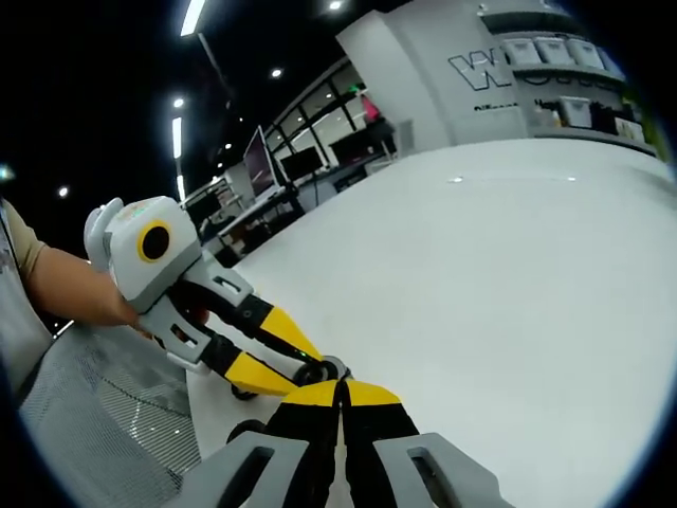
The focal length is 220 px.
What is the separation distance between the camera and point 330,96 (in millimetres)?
2805

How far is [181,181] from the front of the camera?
328.6 centimetres

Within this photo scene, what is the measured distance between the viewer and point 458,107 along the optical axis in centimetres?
150.2

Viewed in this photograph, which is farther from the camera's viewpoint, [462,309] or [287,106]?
[287,106]

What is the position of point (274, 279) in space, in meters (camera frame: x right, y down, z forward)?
(-0.109, 0.019, 0.353)

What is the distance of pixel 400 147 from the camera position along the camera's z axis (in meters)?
1.986

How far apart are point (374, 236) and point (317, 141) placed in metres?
3.907

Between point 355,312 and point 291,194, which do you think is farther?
point 291,194

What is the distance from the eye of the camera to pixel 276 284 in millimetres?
334

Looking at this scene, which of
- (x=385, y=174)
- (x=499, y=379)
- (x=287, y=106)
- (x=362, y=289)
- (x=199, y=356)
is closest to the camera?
(x=499, y=379)

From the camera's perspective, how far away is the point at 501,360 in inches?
3.95

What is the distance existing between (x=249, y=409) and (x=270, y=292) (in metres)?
0.191

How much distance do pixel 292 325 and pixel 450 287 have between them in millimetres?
130

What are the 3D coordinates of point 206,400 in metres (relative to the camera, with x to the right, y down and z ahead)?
(-0.140, 0.138, 0.171)

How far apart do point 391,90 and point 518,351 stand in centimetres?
247.1

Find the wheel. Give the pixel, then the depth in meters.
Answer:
(325, 368), 0.134 meters

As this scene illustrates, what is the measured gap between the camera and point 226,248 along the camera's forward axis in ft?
10.462

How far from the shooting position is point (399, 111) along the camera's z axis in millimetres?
1793
